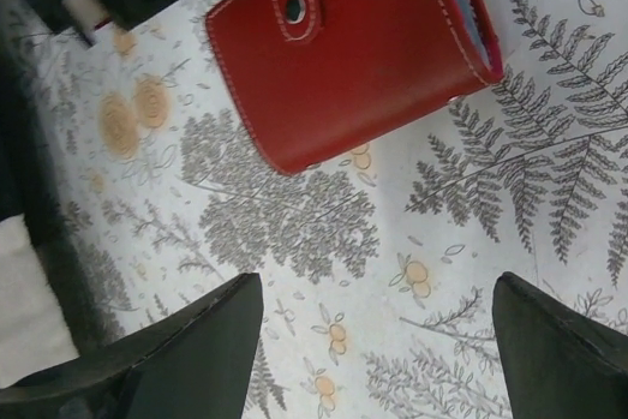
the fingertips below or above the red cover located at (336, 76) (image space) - below
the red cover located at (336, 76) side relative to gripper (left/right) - left
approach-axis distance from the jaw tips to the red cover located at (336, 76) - 8 centimetres
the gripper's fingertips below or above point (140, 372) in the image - above
